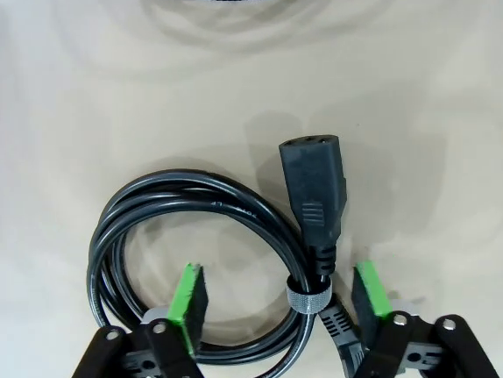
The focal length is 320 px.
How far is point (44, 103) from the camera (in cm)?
12.7
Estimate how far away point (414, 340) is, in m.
0.09
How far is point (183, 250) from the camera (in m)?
0.16
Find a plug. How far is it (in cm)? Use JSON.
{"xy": [312, 162], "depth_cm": 11.7}
